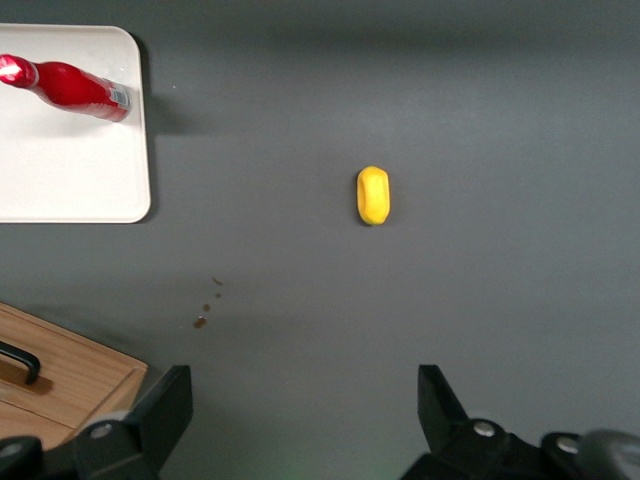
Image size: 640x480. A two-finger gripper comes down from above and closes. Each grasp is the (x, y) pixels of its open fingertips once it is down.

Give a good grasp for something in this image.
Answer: [[350, 196], [392, 193]]

